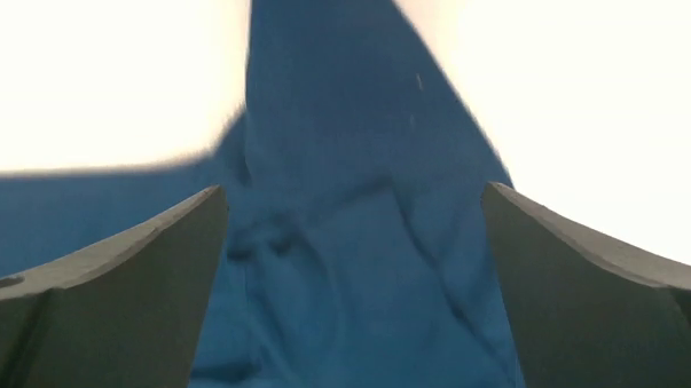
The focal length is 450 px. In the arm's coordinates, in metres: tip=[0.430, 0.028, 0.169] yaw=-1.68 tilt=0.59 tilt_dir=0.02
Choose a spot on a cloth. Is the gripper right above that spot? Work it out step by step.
Cloth: at (356, 300)
Spot straight below the gripper: (378, 102)
Gap right in the image ≈ -0.016 m
Gap up in the image ≈ -0.162 m
Image right, in the arm's axes = (cos(yaw), sin(yaw)) = (cos(-1.68), sin(-1.68)) = (-0.109, -0.994)
Image up, in the arm's axes = (-sin(yaw), cos(yaw)) = (0.994, -0.109)
Move = gap right × image right + gap up × image up = -0.016 × (-0.109, -0.994) + (-0.162) × (0.994, -0.109) = (-0.159, 0.034) m
Goal = tip + move = (0.430, 0.028) + (-0.159, 0.034) = (0.271, 0.062) m
Distance to move = √((-0.159)² + 0.034²) = 0.163 m
Lined up (within 0.02 m)? 0.163 ≥ 0.02, so no
